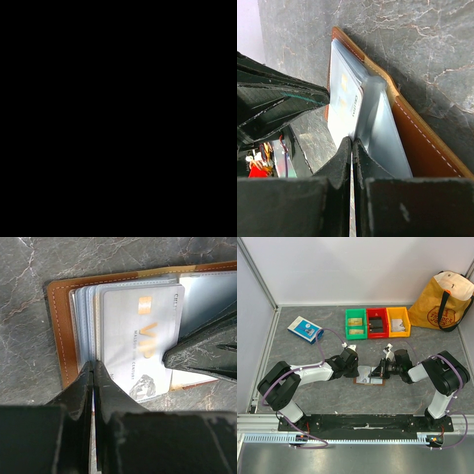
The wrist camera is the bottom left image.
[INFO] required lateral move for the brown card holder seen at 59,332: left
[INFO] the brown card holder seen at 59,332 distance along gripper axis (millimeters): 15
